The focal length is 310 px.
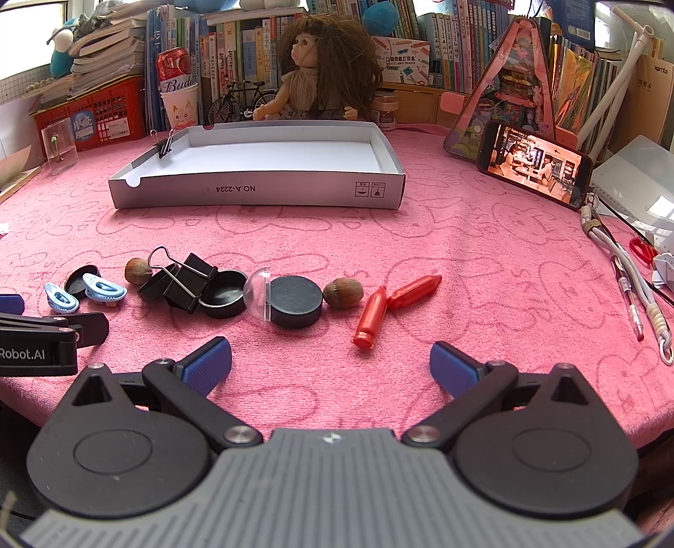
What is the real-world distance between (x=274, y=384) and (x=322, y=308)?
0.190ft

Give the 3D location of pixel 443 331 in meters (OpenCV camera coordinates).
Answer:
(0.064, 0.037, 0.172)

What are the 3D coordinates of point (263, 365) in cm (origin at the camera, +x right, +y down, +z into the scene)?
(-3.5, 5.0, 15.3)

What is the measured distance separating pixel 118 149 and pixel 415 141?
58.2 cm

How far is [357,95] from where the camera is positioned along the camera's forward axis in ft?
1.519

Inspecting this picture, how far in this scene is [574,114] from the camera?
473mm

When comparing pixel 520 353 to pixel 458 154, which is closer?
pixel 520 353

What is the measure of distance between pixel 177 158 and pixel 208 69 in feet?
0.988

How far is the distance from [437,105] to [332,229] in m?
0.465

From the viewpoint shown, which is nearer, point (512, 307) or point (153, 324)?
point (153, 324)

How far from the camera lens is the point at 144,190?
0.872ft

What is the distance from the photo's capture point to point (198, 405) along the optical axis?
0.211 feet

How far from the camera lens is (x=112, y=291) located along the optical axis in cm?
17.2

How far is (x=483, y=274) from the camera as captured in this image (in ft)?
0.705

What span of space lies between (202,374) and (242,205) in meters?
0.209

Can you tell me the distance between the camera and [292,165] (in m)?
0.369

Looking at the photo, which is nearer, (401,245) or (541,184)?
(401,245)

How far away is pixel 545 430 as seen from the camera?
0.160 ft

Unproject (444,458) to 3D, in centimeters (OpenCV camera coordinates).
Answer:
(2.1, 3.5, 4.8)

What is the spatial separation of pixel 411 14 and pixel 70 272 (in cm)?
72.6

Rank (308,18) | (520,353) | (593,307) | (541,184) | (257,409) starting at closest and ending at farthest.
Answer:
(257,409) < (520,353) < (593,307) < (541,184) < (308,18)

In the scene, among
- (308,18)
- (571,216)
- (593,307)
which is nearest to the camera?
(593,307)

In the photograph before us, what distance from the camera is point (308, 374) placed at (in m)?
0.150
